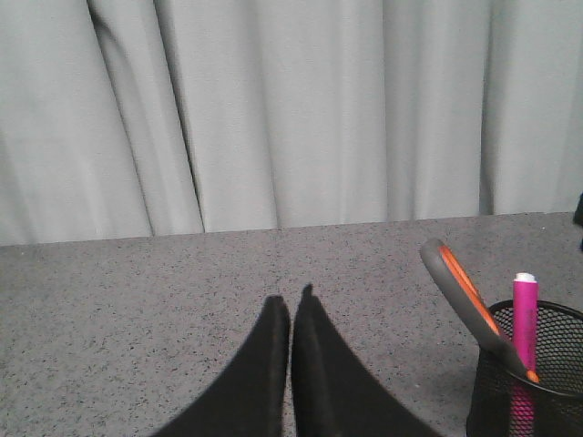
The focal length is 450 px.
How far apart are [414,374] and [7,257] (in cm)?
52.8

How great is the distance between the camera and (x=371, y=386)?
7.4 centimetres

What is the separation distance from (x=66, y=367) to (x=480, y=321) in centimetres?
36.3

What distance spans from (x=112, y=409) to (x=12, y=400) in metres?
0.092

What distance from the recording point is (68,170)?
23.38 inches

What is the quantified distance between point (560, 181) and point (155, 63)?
0.554 metres

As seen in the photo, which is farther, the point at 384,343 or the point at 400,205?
the point at 400,205

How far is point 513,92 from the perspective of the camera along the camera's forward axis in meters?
0.582

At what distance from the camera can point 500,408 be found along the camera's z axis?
29.1 cm

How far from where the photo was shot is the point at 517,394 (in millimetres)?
274

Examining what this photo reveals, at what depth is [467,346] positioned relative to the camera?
419mm

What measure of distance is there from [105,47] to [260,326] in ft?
1.765

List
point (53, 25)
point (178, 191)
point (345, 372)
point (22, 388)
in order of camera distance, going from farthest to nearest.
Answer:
point (178, 191) → point (53, 25) → point (22, 388) → point (345, 372)

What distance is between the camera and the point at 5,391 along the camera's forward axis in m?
0.396

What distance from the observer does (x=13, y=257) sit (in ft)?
1.958

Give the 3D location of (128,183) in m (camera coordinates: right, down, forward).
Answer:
(-0.216, -0.022, 0.596)

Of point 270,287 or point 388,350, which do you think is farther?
point 270,287

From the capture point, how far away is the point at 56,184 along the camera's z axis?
0.604m

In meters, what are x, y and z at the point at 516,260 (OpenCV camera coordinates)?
(0.268, 0.072, 0.540)

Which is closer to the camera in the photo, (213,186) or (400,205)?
(213,186)

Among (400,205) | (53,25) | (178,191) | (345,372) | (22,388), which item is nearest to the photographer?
(345,372)

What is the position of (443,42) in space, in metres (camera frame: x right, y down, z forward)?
(0.178, -0.187, 0.535)

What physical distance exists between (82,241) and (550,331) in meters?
0.563
